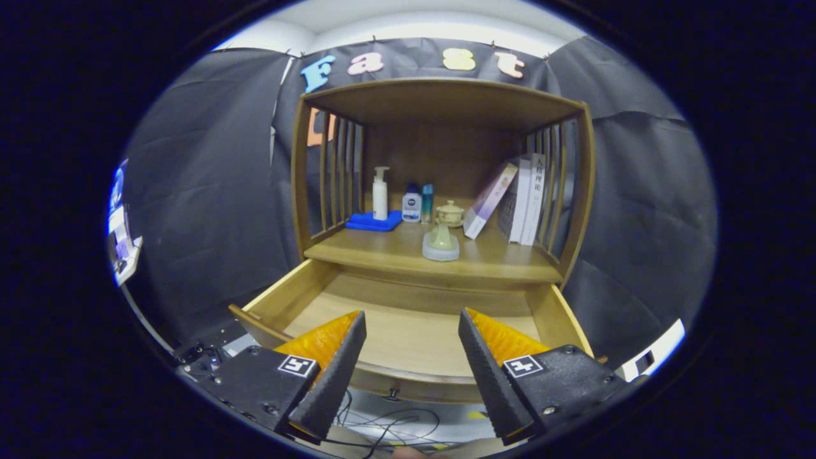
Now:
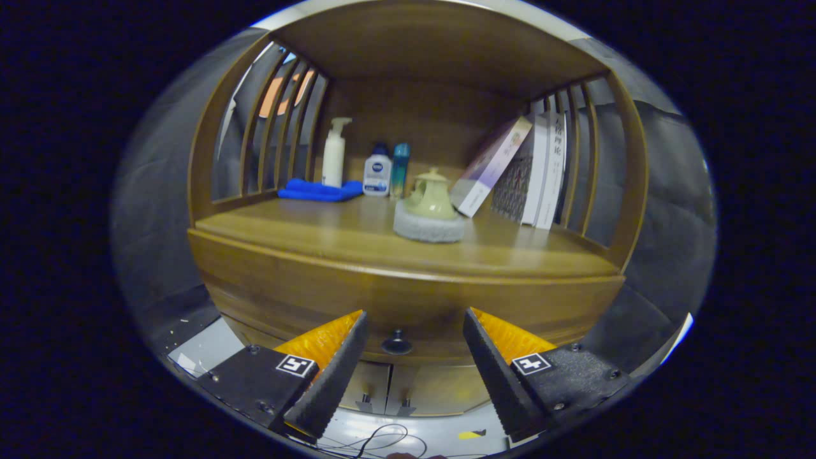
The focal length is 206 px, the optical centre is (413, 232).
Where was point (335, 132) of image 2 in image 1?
[379, 178]
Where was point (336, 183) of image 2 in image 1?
[384, 217]
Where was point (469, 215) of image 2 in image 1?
[472, 238]
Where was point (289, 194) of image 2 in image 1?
[353, 226]
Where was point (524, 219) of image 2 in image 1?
[511, 239]
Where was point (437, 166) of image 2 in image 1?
[453, 198]
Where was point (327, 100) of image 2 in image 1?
[366, 144]
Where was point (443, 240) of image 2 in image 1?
[447, 260]
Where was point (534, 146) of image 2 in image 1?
[518, 186]
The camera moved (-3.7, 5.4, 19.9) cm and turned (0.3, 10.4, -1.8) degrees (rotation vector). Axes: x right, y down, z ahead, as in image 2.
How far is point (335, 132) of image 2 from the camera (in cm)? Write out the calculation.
Match in image 1: (379, 178)
Lens distortion: too large to triangulate
Depth ≈ 36.5 cm
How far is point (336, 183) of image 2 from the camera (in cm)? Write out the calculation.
Match in image 1: (384, 217)
Lens distortion: too large to triangulate
Depth ≈ 39.9 cm
